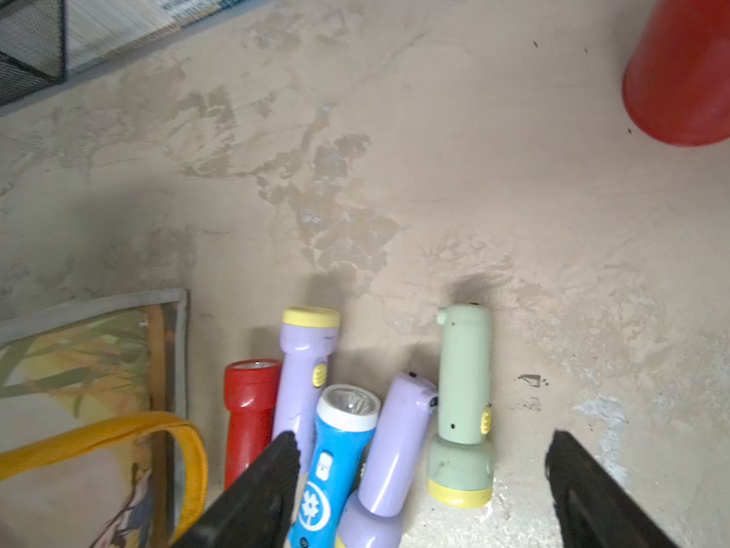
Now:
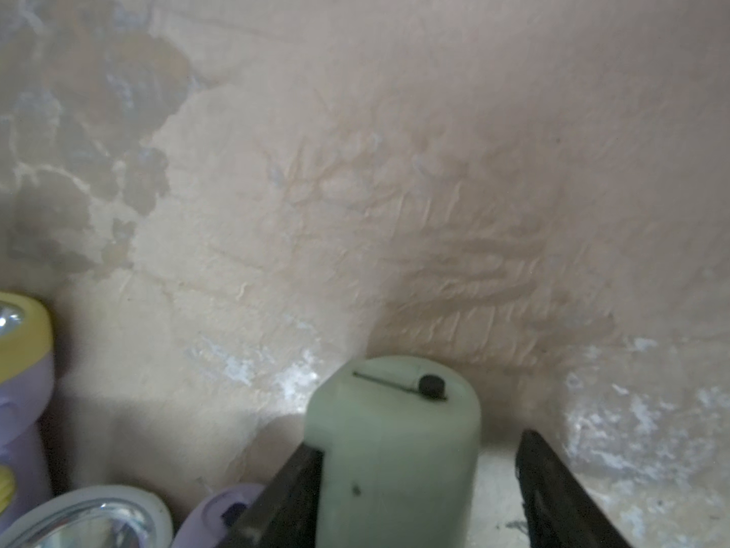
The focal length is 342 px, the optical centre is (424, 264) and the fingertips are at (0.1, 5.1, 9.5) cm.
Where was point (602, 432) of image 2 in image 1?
[545, 328]
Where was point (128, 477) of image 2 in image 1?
[355, 386]
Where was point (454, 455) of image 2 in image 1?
[484, 323]
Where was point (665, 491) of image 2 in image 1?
[574, 349]
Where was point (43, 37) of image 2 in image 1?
[350, 222]
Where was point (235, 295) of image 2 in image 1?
[408, 297]
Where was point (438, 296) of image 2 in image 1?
[480, 285]
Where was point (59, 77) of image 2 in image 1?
[353, 233]
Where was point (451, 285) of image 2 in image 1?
[485, 281]
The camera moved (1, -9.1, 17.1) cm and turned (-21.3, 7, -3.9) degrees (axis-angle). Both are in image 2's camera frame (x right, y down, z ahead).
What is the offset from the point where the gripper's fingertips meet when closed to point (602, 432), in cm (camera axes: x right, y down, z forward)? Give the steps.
In image 1: (545, 328)
Lens distortion: small
Corrected for the turn = (545, 328) rotated by (21.3, -7, 3.9) degrees = (499, 206)
Disparity in y = 206 - 432 = -226 px
Pixels from centre = 206 - 264 = -58 px
Depth = (focal length * move down - pixels from centre * move ahead) / disparity = (342 * (-9.1) - (-58) * 17.1) / (-226) = (-3112.2 - (-991.8)) / (-226) = -2120.4 / (-226) = 9.4 cm
Right of the camera: about 4.9 cm
Down from the camera: about 4.3 cm
Offset = (right, down, depth) - fingertips = (4.9, 4.3, 9.4) - (0.1, 5.1, 9.5) = (4.8, -0.8, -0.1) cm
Would the fingertips close on that exact spot? maybe
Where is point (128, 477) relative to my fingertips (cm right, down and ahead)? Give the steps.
In image 1: (355, 386)
Lens distortion: small
Corrected for the turn = (355, 386) rotated by (21.3, -7, 3.9) degrees = (311, 250)
Disparity in y = 250 - 477 = -227 px
Pixels from centre = 250 - 264 = -14 px
Depth = (focal length * move down - pixels from centre * move ahead) / disparity = (342 * (-9.1) - (-14) * 17.1) / (-227) = (-3112.2 - (-239.4)) / (-227) = -2872.8 / (-227) = 12.7 cm
Right of the camera: about -11.0 cm
Down from the camera: about 7.5 cm
Offset = (right, down, depth) - fingertips = (-11.0, 7.5, 12.7) - (0.1, 5.1, 9.5) = (-11.1, 2.4, 3.2) cm
Would the fingertips close on that exact spot? no
